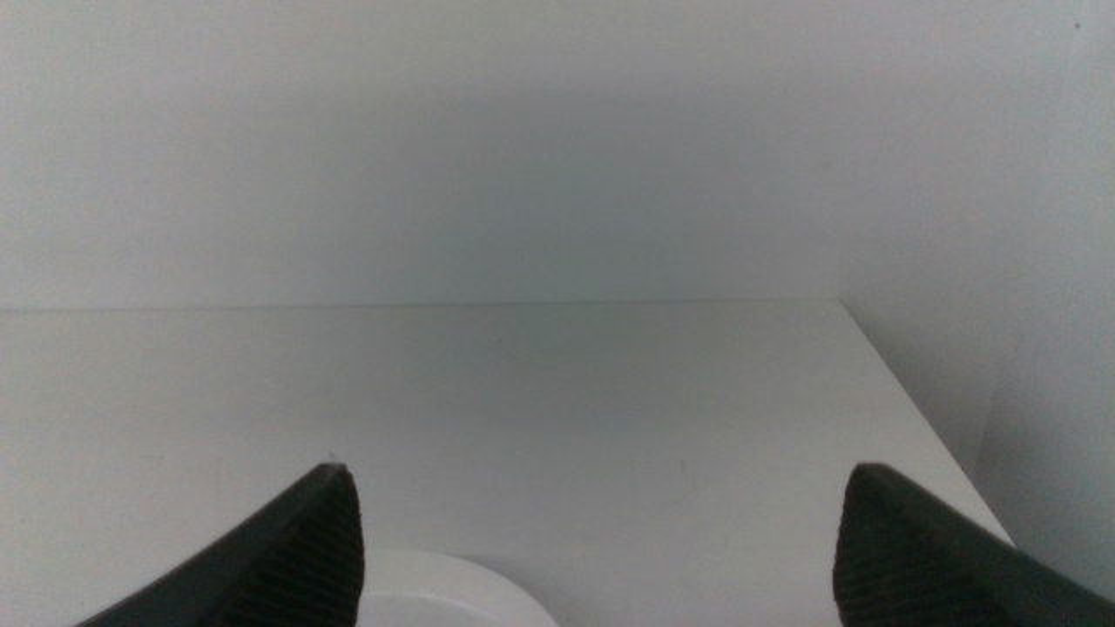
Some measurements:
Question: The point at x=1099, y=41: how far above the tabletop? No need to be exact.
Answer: 21 cm.

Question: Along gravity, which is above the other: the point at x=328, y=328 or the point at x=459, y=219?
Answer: The point at x=459, y=219.

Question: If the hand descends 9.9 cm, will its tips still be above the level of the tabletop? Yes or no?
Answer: Yes.

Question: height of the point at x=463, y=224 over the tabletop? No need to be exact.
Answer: 7 cm.

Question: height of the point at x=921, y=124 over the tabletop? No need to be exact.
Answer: 15 cm.

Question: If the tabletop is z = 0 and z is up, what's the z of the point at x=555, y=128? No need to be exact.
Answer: 14 cm.

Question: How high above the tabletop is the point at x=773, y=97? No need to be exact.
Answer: 17 cm.

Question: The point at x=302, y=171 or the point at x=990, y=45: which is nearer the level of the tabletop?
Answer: The point at x=302, y=171.

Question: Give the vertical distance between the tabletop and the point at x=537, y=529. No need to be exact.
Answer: 0 cm.

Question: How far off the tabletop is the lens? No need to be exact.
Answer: 28 cm.

